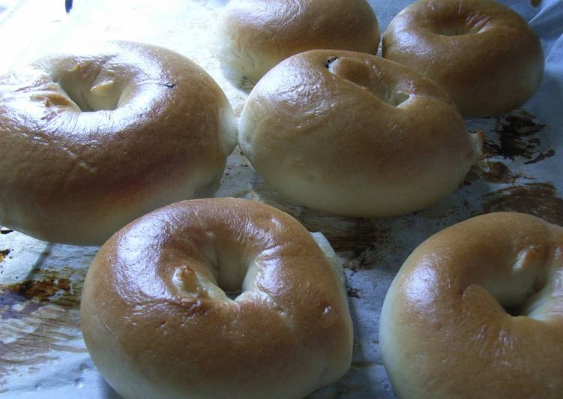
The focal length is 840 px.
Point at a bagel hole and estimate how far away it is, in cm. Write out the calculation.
Location: (365, 79)
Opposite edges: (327, 58), (404, 101)
Apparent span = √((404 - 327)² + (101 - 58)²) = 88 px
Real span ≈ 3.7 cm
Distance from the camera = focal length × real span / apparent span = 840 × 3.7 / 88 = 35.3 cm
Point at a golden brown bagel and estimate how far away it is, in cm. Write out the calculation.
Location: (355, 136)
Opposite edges: (243, 111), (477, 158)
Apparent span = √((477 - 243)² + (158 - 111)²) = 239 px
Real span ≈ 9.5 cm
Distance from the camera = focal length × real span / apparent span = 840 × 9.5 / 239 = 33.4 cm
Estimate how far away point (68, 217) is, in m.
0.313
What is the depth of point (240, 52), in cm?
40.5
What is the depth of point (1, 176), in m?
0.315
